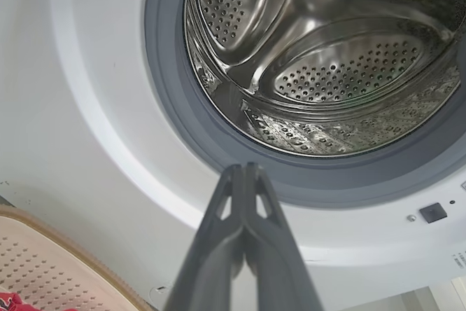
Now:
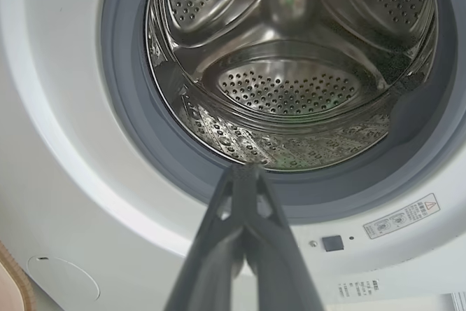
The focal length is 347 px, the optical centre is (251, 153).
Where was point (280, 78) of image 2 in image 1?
[335, 63]
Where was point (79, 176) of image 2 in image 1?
[169, 206]
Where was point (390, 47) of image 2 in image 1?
out of view
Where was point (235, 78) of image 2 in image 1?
[290, 78]
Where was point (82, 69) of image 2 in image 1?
[146, 111]
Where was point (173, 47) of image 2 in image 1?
[225, 68]
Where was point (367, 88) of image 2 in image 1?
[431, 43]
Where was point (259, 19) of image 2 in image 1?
[296, 14]
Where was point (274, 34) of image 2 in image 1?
[315, 23]
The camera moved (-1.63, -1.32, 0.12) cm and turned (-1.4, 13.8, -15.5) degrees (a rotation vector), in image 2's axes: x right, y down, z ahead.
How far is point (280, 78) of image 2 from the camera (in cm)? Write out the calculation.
Match in image 1: (335, 63)
Lens distortion: small
Without the rotation = (335, 63) rotated by (1.4, -13.8, 15.5) degrees = (272, 71)
Shift in x = 272 − 280 = -8 px, too small to triangulate
Depth ≈ 72.9 cm
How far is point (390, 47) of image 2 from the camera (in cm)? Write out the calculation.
Match in image 1: out of view, so can't triangulate
Depth ≈ 64.6 cm
